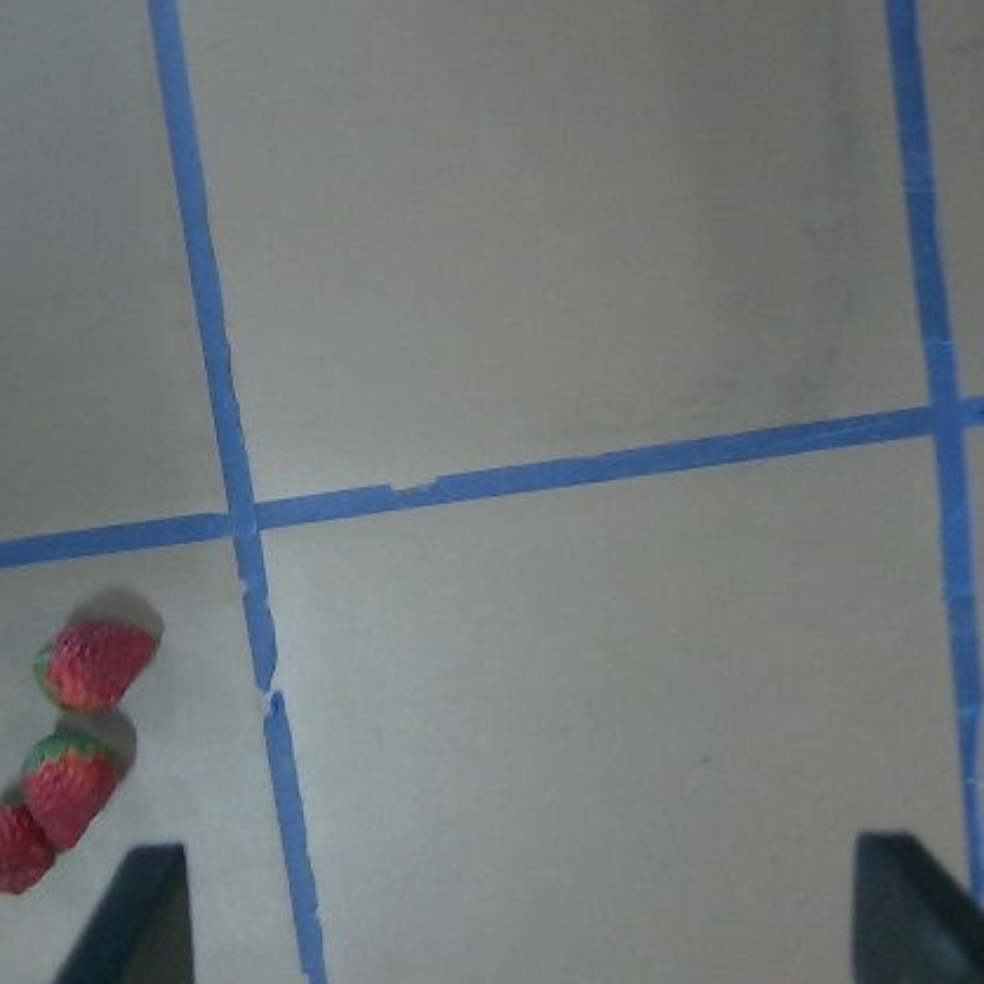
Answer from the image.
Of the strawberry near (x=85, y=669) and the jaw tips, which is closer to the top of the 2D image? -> The strawberry near (x=85, y=669).
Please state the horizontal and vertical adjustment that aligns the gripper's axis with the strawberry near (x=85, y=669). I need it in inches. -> Left by 5.2in; down by 1.2in.
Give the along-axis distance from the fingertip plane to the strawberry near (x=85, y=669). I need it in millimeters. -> Approximately 206mm.
